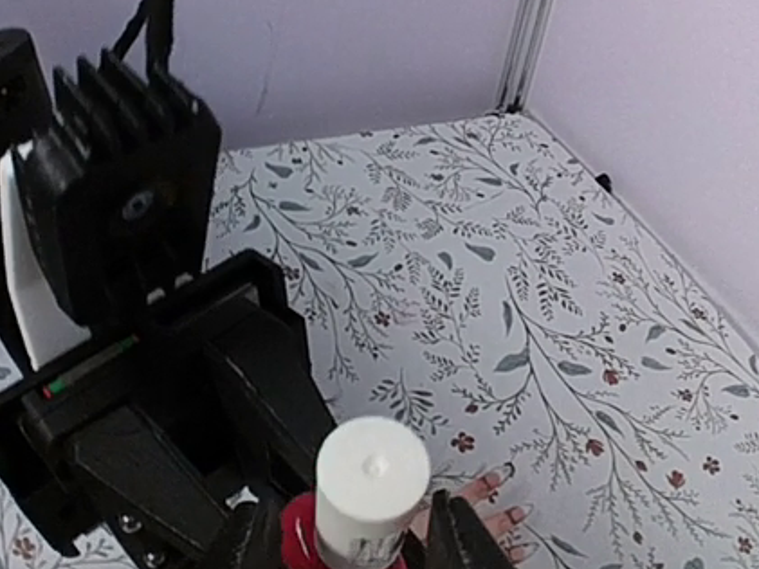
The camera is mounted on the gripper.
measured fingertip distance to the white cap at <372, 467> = 2.5 centimeters
